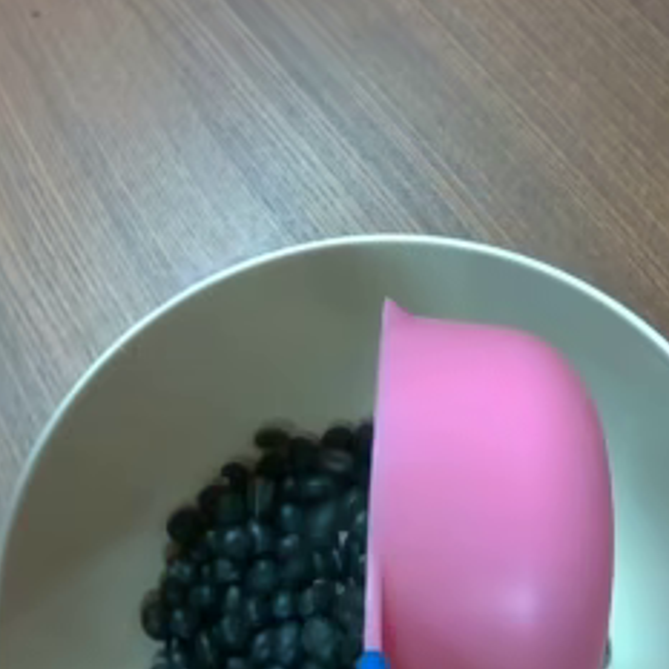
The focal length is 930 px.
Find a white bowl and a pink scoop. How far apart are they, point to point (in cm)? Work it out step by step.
White bowl: at (254, 351), depth ~ 24.3 cm
Pink scoop: at (489, 463), depth ~ 13.2 cm
Offset across the image ~ 5.4 cm
Depth offset = 24.3 - 13.2 = 11.1 cm
Distance = sqrt(offset across the image**2 + depth offset**2) = sqrt(5.4**2 + 11.1**2) = 12.3 cm
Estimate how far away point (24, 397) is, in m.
0.325
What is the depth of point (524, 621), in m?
0.126
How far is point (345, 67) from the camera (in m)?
0.381
